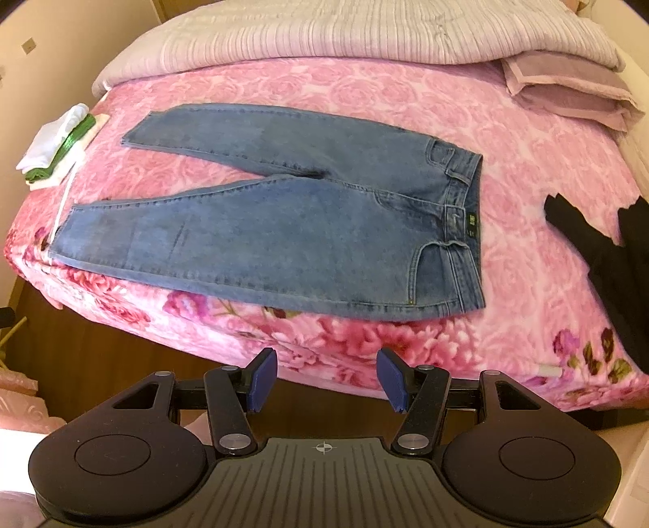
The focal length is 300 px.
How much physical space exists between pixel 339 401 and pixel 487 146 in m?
0.98

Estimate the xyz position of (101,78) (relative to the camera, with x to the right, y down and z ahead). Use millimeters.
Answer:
(-961, -891, 849)

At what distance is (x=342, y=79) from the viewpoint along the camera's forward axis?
689mm

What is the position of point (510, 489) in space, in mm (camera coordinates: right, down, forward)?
(35, 38, 36)

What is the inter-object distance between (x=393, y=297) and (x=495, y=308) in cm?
16.9

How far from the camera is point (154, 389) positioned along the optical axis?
0.08 meters

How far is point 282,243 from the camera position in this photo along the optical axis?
0.47 metres

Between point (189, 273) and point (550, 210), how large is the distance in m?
0.67

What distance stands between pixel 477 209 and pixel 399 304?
24.6 cm

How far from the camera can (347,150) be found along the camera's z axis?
558 millimetres

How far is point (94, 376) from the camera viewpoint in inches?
46.81

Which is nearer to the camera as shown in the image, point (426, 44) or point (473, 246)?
point (473, 246)

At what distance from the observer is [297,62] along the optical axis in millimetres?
752

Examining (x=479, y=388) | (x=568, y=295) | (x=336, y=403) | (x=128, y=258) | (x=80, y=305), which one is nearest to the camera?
(x=479, y=388)

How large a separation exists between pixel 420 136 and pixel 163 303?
598 millimetres

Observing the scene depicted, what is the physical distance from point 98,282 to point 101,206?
21.6cm

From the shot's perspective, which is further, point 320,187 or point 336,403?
point 336,403

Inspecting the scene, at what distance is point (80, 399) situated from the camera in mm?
1149

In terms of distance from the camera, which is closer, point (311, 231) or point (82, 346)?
point (311, 231)

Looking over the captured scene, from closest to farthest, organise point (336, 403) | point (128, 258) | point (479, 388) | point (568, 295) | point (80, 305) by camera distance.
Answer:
point (479, 388) < point (568, 295) < point (128, 258) < point (80, 305) < point (336, 403)

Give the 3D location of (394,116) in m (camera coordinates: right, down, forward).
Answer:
(0.181, -0.374, 0.608)

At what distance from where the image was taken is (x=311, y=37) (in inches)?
26.86

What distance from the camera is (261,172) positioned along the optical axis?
565 mm
